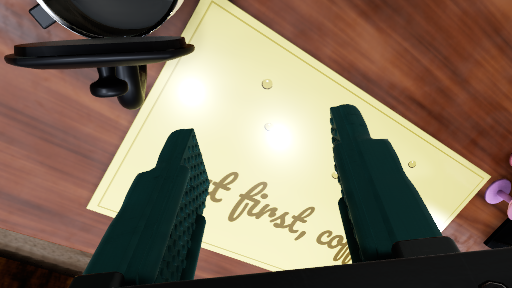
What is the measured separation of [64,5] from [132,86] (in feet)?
0.384

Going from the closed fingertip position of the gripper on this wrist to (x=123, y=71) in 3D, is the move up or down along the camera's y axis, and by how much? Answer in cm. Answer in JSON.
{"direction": "up", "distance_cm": 6.5}

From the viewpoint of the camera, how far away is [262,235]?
69.1 centimetres

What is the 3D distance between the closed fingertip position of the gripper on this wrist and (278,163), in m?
0.479

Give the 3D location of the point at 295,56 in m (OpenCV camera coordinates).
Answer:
(0.058, -0.129, 0.554)

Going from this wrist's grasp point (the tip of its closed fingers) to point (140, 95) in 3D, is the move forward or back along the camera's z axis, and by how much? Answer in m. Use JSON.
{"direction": "forward", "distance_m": 0.198}

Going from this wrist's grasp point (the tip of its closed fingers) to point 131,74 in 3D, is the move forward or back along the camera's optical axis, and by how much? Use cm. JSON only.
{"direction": "forward", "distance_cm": 17.9}

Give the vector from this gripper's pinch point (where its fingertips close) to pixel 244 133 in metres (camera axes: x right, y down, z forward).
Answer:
(-0.022, -0.018, 0.438)

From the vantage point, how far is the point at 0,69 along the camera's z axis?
47.9 centimetres

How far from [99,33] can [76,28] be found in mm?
39

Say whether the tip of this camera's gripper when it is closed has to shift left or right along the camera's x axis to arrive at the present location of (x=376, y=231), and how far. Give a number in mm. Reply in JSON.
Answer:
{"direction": "right", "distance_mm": 23}

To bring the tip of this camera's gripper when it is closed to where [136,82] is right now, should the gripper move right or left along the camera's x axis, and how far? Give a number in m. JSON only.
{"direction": "left", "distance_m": 0.112}

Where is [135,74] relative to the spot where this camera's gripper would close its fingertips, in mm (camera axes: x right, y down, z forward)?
(-112, -63, 182)

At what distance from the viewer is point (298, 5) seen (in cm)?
52.7

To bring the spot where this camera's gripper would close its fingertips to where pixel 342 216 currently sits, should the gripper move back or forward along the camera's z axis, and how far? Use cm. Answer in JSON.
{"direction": "back", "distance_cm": 2.9}

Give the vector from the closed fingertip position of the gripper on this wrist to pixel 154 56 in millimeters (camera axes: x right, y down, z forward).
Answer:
(-64, -53, 68)

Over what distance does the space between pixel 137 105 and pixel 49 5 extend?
0.354ft

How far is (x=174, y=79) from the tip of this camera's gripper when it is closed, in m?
0.405

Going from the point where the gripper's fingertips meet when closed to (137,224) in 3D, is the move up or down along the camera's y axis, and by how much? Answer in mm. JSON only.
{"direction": "down", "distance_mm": 20}

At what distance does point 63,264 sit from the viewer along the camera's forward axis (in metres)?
1.692
